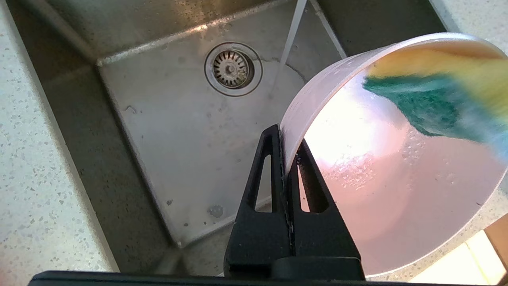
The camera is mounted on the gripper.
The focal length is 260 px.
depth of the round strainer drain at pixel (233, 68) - 52.6 centimetres
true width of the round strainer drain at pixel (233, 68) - 11.7 centimetres
